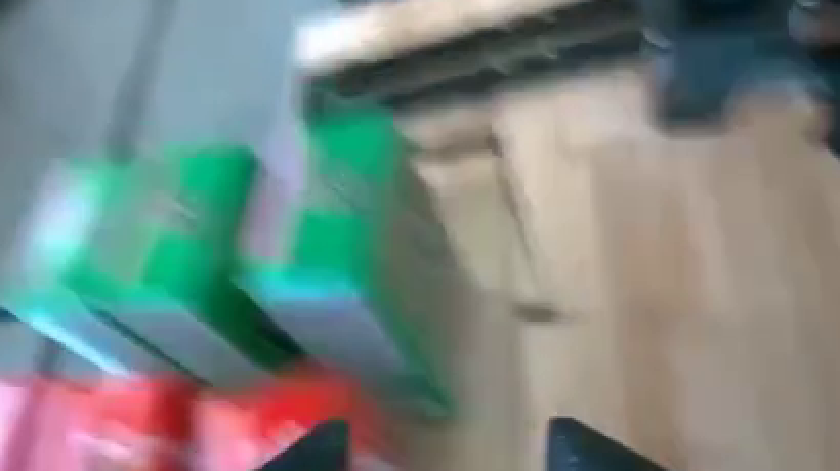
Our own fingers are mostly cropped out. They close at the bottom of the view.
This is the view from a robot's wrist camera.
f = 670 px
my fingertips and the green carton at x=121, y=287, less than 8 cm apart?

No

